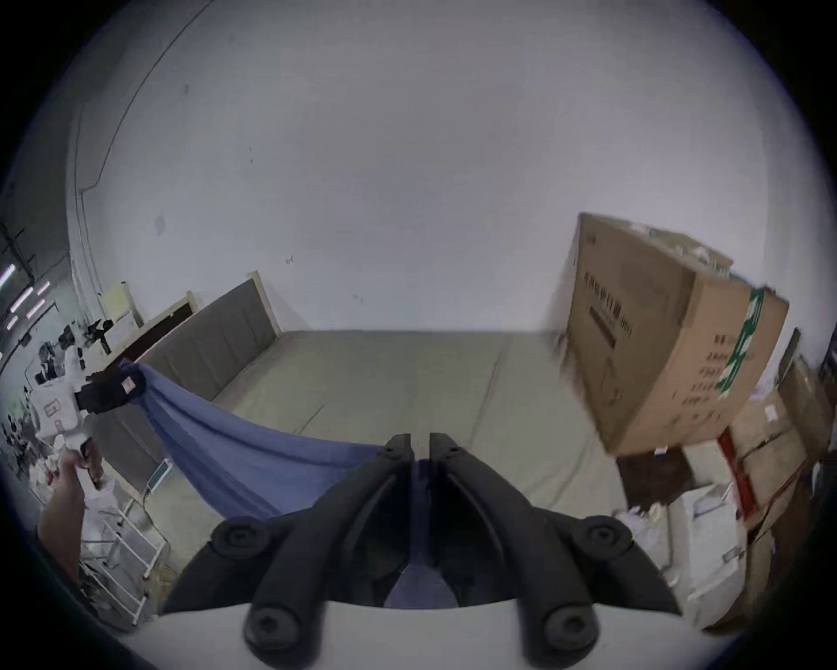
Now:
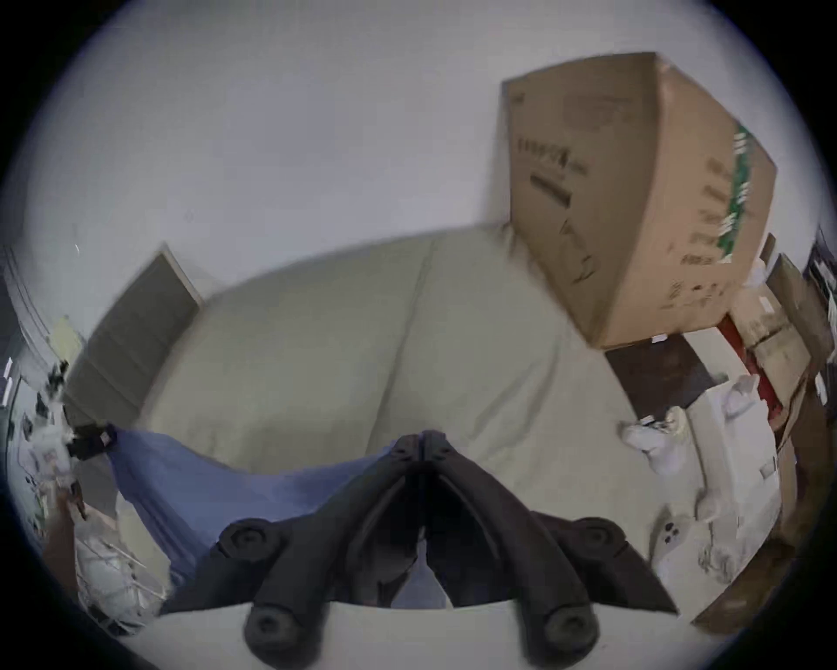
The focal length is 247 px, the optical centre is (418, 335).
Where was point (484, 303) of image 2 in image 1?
[538, 408]
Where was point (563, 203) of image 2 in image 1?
[610, 343]
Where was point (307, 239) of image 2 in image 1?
[397, 313]
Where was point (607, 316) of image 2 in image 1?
[621, 434]
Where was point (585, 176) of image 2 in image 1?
[628, 333]
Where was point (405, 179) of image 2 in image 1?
[491, 285]
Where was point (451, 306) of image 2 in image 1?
[514, 407]
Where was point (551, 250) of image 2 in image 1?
[594, 372]
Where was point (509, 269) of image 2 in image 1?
[560, 381]
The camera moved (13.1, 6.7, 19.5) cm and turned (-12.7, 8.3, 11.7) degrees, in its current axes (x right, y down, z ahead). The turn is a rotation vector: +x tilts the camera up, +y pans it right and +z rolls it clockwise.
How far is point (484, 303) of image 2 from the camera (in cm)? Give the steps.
In image 1: (538, 408)
Lens distortion: too large to triangulate
Estimated depth ≈ 53.5 cm
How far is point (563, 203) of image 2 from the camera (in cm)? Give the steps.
In image 1: (610, 343)
Lens distortion: too large to triangulate
Estimated depth ≈ 40.7 cm
